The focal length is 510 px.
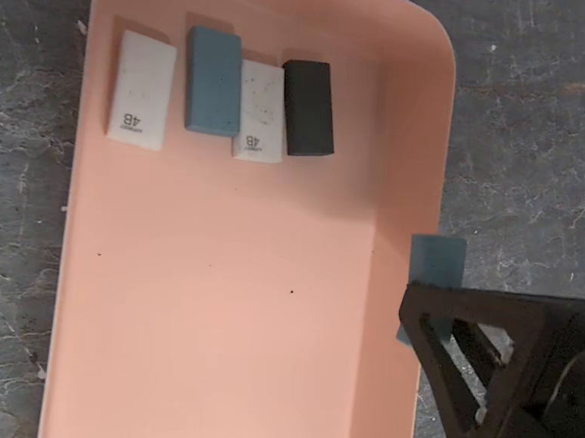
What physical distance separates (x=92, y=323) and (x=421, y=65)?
0.212 meters

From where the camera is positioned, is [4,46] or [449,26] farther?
[449,26]

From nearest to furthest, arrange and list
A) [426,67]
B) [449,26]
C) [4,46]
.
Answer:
[4,46]
[426,67]
[449,26]

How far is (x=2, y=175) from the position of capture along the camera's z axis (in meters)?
0.203

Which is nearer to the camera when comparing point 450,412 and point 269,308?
point 450,412

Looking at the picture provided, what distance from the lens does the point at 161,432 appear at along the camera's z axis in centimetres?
22.9

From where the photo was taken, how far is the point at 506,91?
375 millimetres

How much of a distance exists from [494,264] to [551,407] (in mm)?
252

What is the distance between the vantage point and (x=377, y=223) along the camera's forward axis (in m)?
0.301

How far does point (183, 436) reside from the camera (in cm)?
23.5

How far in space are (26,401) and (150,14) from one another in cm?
17.0

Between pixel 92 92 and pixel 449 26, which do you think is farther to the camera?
pixel 449 26

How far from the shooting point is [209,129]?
24.3 centimetres

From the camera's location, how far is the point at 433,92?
29.1 centimetres

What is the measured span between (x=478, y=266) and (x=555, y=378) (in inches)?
9.04

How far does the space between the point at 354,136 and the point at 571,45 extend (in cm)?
22.1

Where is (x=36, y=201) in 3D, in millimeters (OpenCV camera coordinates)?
(-109, -6, 210)

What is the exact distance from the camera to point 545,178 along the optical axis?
1.298 feet

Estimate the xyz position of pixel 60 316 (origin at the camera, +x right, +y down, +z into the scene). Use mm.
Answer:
(-95, 37, 197)

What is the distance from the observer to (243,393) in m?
0.253

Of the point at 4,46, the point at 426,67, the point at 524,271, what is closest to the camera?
the point at 4,46

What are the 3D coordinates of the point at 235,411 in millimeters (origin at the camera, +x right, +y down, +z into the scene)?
(-30, 93, 250)

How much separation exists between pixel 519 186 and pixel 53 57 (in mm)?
309
